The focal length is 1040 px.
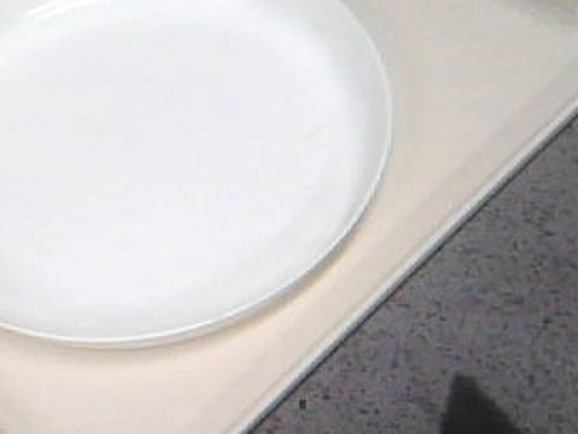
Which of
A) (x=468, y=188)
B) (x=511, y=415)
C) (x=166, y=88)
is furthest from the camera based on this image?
(x=166, y=88)

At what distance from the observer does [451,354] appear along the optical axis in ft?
1.076

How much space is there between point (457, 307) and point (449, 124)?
77 mm

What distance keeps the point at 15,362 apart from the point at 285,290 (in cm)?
9.0

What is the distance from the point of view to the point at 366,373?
32.5 centimetres

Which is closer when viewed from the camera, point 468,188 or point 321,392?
point 321,392

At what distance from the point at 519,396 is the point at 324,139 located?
11.5cm

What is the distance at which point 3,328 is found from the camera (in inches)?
12.58

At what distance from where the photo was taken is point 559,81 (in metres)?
0.393

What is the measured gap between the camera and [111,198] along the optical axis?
1.194 ft

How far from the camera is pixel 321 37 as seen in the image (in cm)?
39.9

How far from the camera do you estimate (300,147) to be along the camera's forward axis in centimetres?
37.5

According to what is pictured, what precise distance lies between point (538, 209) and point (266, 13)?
0.131 m

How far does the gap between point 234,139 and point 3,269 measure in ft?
0.312

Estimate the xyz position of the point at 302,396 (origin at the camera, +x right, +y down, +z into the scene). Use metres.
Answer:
(0.004, 0.055, 0.321)

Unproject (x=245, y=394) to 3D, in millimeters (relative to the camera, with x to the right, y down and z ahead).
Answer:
(-13, 55, 320)

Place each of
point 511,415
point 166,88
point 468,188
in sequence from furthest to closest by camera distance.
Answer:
point 166,88 → point 468,188 → point 511,415

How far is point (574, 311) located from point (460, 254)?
0.131 ft

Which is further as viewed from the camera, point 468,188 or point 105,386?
point 468,188

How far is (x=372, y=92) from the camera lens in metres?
0.378

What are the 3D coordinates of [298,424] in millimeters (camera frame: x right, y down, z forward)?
(3, 63, 315)

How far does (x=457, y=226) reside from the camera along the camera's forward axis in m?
0.356
